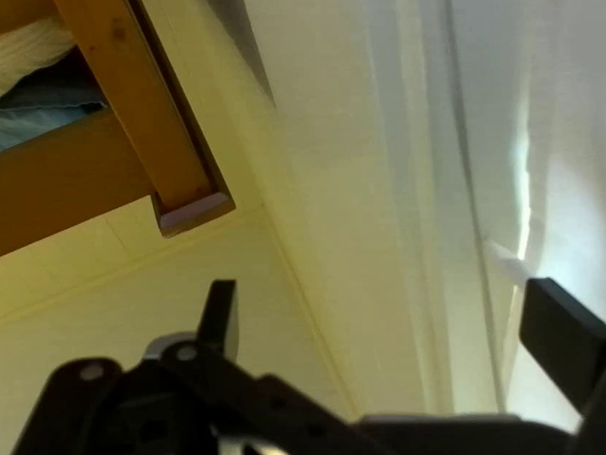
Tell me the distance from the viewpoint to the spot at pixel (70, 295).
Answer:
The spot at pixel (70, 295) sits 173 cm from the camera.
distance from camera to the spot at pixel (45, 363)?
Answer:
Relative to the camera, the spot at pixel (45, 363) sits at a depth of 158 cm.
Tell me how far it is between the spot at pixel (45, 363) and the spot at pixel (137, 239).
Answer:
The direct distance between the spot at pixel (45, 363) and the spot at pixel (137, 239) works out to 46 cm.
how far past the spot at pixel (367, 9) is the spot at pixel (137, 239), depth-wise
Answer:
With the spot at pixel (367, 9) set to zero depth, the spot at pixel (137, 239) sits at 156 cm.
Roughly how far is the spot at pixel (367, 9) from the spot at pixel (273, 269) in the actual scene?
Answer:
The vector from the spot at pixel (367, 9) to the spot at pixel (273, 269) has a length of 153 cm.
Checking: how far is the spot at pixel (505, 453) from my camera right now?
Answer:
The z-distance from the camera to the spot at pixel (505, 453) is 9 cm.
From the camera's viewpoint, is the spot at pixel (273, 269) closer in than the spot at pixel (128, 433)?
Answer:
no
